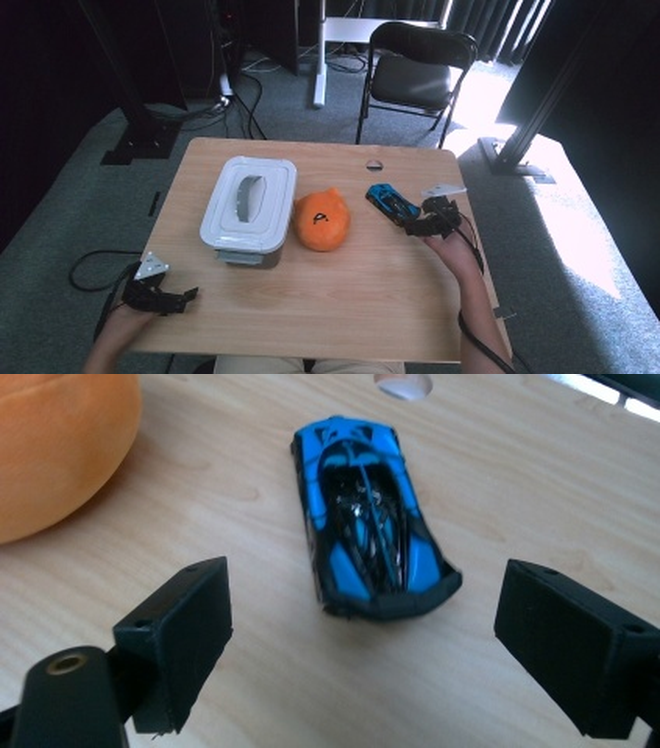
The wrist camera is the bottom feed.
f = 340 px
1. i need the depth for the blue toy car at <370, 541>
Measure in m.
0.173 m
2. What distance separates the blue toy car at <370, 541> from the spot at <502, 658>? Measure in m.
0.092 m
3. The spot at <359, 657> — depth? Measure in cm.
17.1 cm
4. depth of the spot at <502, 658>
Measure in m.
0.176 m
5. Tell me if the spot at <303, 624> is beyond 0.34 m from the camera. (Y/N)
N
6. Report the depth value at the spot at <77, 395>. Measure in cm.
15.0 cm
